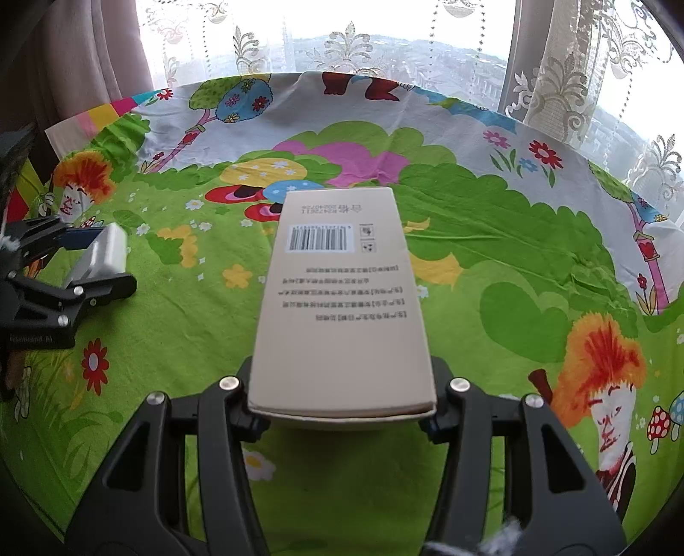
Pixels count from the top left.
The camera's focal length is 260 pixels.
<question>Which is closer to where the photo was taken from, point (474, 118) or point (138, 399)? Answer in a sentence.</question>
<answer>Between point (474, 118) and point (138, 399), the one closer to the camera is point (138, 399).</answer>
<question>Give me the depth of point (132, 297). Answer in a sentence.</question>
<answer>Looking through the camera, point (132, 297) is about 14 centimetres away.</answer>
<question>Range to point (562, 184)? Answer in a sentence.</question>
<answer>In this image, the depth of point (562, 184) is roughly 19 centimetres.</answer>
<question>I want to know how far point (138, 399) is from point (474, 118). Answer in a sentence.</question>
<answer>A straight line from point (138, 399) to point (474, 118) would be 37 centimetres long.</answer>
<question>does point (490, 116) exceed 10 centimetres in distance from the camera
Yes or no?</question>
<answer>Yes.</answer>
